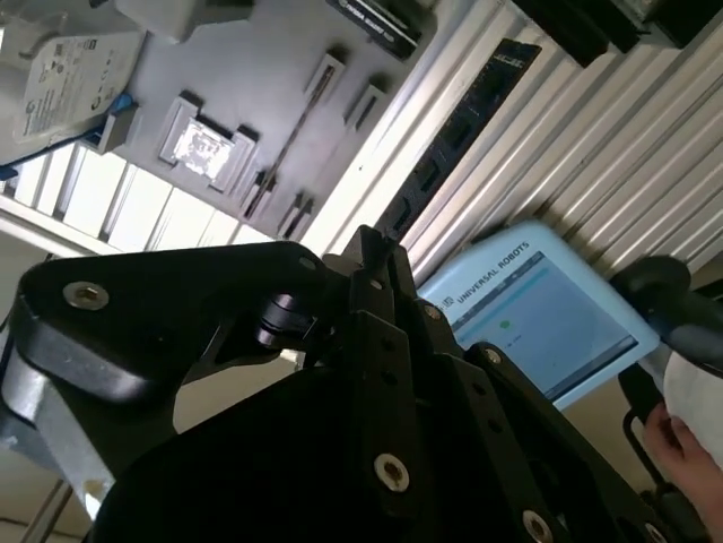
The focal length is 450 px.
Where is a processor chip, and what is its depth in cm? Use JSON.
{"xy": [205, 146], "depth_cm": 34.3}
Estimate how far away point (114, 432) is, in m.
0.065
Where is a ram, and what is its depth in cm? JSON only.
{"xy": [469, 119], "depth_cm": 13.7}
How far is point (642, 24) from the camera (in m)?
0.177
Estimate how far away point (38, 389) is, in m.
0.067
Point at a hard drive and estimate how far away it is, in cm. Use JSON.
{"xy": [68, 62], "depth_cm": 23.9}
